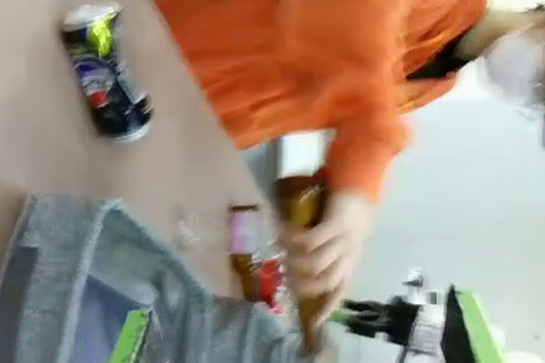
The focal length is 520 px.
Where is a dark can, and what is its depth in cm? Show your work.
Pixel: (117, 103)
Endpoints: (86, 6), (127, 140)
Apparent span = sqrt((127 - 86)^2 + (140 - 6)^2) = 140 px
Real span: about 13.7 cm
Depth = focal length * real span / apparent span = 520 * 13.7 / 140 = 50.9 cm
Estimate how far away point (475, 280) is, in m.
3.465
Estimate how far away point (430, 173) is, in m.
3.125
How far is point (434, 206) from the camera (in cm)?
344.5
